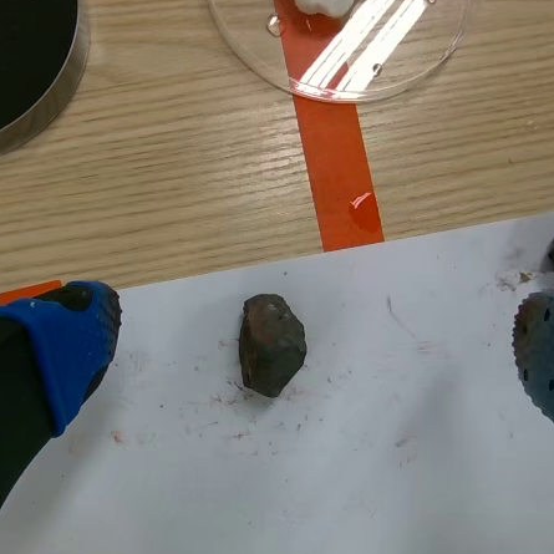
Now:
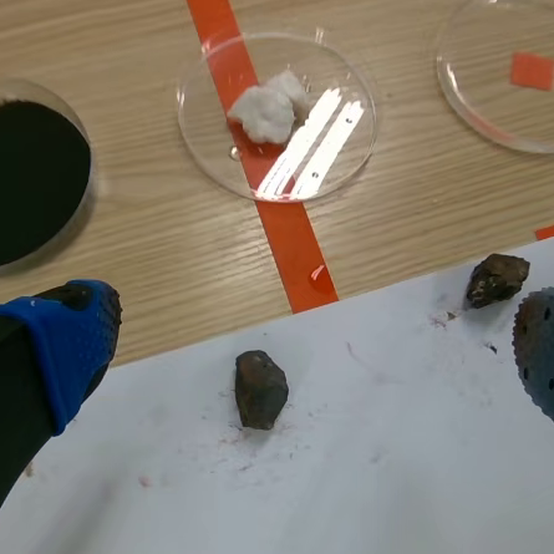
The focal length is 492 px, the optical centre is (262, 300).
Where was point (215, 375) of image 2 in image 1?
[217, 318]
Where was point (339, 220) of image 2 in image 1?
[399, 135]
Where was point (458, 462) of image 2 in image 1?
[500, 459]
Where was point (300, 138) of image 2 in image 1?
[365, 14]
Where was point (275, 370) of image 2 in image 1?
[293, 323]
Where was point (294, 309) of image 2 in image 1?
[326, 245]
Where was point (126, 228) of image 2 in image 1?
[121, 113]
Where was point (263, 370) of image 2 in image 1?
[277, 323]
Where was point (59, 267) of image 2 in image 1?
[30, 156]
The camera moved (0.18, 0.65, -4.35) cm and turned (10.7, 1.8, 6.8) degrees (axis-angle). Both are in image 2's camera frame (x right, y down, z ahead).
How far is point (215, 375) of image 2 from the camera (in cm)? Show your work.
Match in image 1: (217, 318)
Lens distortion: small
Without the rotation = (217, 318) rotated by (-10.7, -1.8, -6.8) degrees = (208, 418)
Parallax in y = 418 − 375 = 43 px
Pixels from centre = 418 − 300 = 118 px
Depth = (focal length × move down − pixels from centre × move ahead) ÷ parallax = (492 × 0.65 − 118 × (-4.35)) ÷ 43 = (319.8 − (-513.3)) ÷ 43 = 833.1 ÷ 43 = 19.4 cm
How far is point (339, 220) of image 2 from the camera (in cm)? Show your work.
Match in image 1: (399, 135)
Lens distortion: small
Without the rotation = (399, 135) rotated by (-10.7, -1.8, -6.8) degrees = (363, 220)
Parallax in x = 363 − 339 = 24 px
Pixels from centre = 363 − 262 = 101 px
Depth = (focal length × move right − pixels from centre × move ahead) ÷ parallax = (492 × 0.18 − 101 × (-4.35)) ÷ 24 = (88.56 − (-439.35)) ÷ 24 = 527.91 ÷ 24 = 22.0 cm
